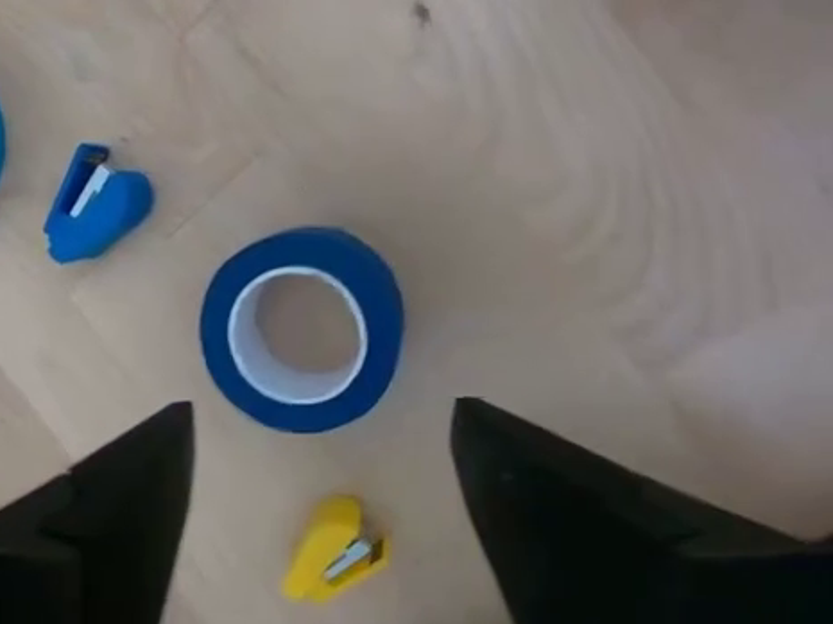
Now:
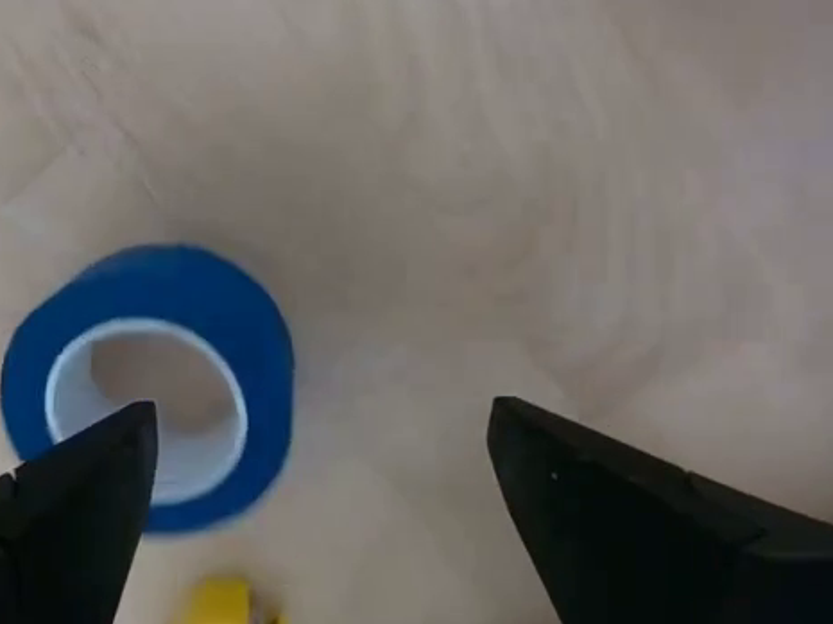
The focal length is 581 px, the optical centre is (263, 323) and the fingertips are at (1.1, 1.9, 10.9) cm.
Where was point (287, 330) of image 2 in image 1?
[400, 293]
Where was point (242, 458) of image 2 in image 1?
[362, 375]
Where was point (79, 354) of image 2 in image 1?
[256, 291]
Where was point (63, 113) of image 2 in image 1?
[253, 140]
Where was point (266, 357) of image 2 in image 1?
[384, 306]
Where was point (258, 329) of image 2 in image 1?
[380, 287]
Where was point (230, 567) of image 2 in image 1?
[348, 492]
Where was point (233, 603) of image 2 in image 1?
[348, 515]
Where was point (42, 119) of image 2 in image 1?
[238, 144]
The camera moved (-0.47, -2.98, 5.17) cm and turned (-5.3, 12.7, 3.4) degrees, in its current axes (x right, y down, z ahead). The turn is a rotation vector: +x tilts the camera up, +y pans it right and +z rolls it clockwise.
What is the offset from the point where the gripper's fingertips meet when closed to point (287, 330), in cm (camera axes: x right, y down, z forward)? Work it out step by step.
Match in image 1: (400, 293)
Lens distortion: small
With the camera's turn undone = (400, 293) rotated by (5.3, -12.7, -3.4) degrees = (266, 236)
Disparity in y = 236 - 330 = -94 px
Pixels from centre = 236 - 323 = -87 px
Depth = (focal length * move down - pixels from centre * move ahead) / disparity = (581 * (-2.98) - (-87) * 5.17) / (-94) = (-1731.38 - (-449.79)) / (-94) = -1281.59 / (-94) = 13.6 cm
Right of the camera = (x - centre x) * depth / focal length = (287 - 263) * 13.6 / 581 = 0.6 cm
Down from the camera = (y - centre y) * depth / focal length = (330 - 323) * 13.6 / 581 = 0.2 cm
Offset = (right, down, depth) - fingertips = (0.6, 0.2, 13.6) - (1.1, 1.9, 10.9) = (-0.5, -1.7, 2.7) cm
Is that point where the fingertips would close? no
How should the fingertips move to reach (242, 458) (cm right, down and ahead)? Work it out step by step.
Match in image 1: (362, 375)
Lens distortion: small
With the camera's turn undone = (362, 375) rotated by (5.3, -12.7, -3.4) degrees = (233, 319)
Disparity in y = 319 - 458 = -139 px
Pixels from centre = 319 - 323 = -4 px
Depth = (focal length * move down - pixels from centre * move ahead) / disparity = (581 * (-2.98) - (-4) * 5.17) / (-139) = (-1731.38 - (-20.68)) / (-139) = -1710.7 / (-139) = 12.3 cm
Right of the camera = (x - centre x) * depth / focal length = (242 - 263) * 12.3 / 581 = -0.4 cm
Down from the camera = (y - centre y) * depth / focal length = (458 - 323) * 12.3 / 581 = 2.9 cm
Offset = (right, down, depth) - fingertips = (-0.4, 2.9, 12.3) - (1.1, 1.9, 10.9) = (-1.5, 1.0, 1.4) cm
Is that point where the fingertips would close? maybe
